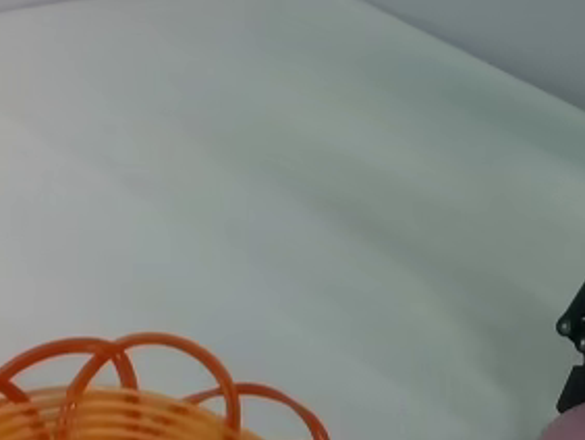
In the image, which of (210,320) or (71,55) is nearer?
(210,320)

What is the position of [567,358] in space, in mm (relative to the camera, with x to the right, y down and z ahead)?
(116, 58, 523)

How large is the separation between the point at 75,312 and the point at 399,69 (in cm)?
39.4

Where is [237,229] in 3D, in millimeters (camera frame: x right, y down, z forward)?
(-23, 4, 530)

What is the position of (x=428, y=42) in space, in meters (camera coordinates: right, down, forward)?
(0.092, -0.119, 0.858)

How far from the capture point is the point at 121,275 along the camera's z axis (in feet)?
1.533

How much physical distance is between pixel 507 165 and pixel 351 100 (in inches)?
3.68

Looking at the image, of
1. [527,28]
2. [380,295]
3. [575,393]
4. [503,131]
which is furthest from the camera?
[527,28]

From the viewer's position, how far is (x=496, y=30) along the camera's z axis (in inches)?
33.78

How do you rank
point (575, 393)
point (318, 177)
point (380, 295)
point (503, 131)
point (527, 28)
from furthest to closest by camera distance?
point (527, 28)
point (503, 131)
point (318, 177)
point (380, 295)
point (575, 393)

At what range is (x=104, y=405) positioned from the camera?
0.347 metres

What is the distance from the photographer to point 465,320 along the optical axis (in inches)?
20.58

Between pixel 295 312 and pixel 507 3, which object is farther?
pixel 507 3

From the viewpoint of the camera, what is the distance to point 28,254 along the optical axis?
1.509ft

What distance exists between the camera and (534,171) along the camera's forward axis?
2.321 feet

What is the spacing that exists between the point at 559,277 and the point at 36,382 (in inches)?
11.20

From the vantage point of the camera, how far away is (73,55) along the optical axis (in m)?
0.634

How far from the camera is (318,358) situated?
46.1 centimetres

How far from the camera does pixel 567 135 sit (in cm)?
78.4

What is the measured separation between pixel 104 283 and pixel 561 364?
7.52 inches

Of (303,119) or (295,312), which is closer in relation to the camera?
(295,312)

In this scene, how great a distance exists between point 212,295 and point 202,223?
5.5cm
